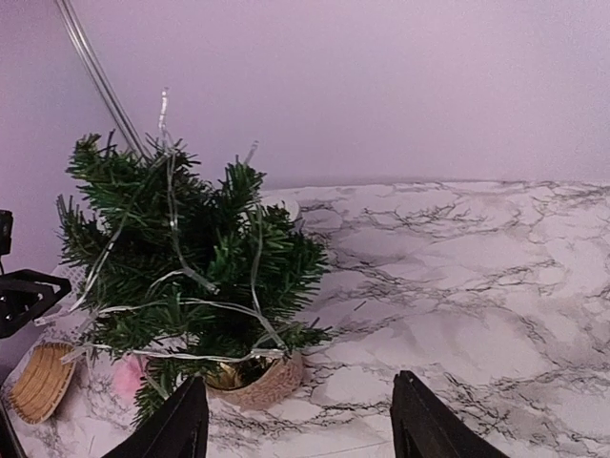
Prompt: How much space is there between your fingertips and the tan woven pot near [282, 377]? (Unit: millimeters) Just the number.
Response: 226

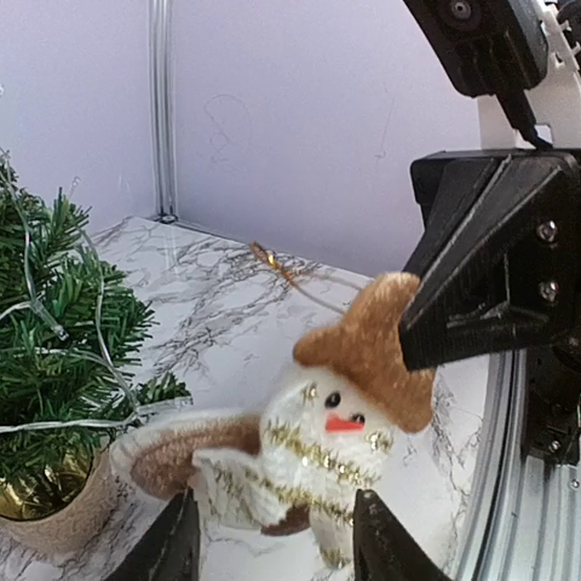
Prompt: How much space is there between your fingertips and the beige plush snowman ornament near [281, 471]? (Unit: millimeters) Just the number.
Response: 11

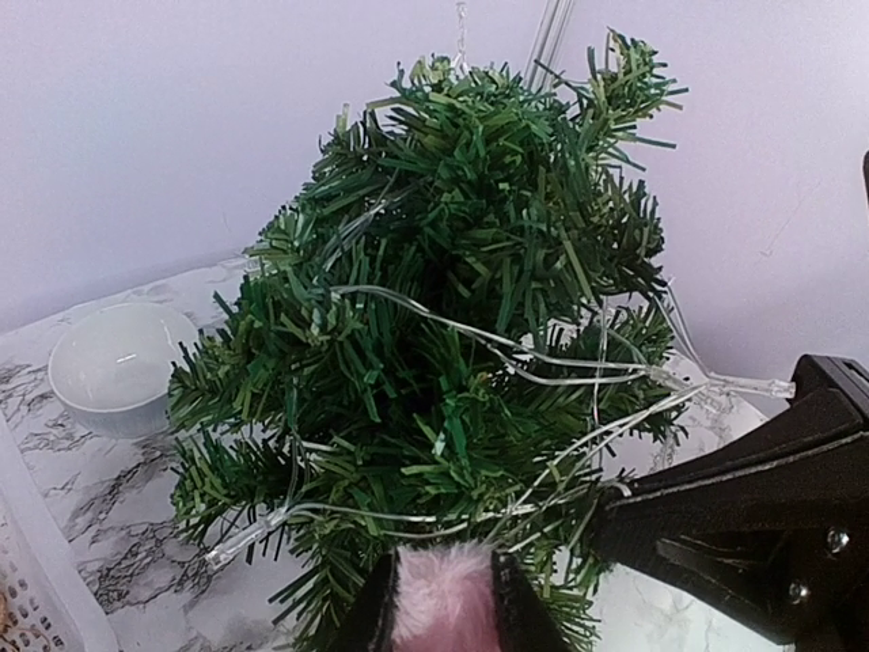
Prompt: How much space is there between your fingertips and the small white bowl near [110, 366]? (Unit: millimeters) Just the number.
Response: 337

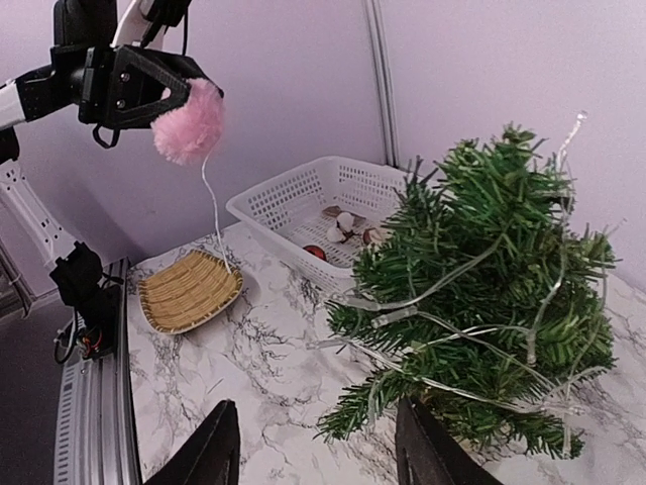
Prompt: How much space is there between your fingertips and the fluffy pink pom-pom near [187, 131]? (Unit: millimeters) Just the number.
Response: 191

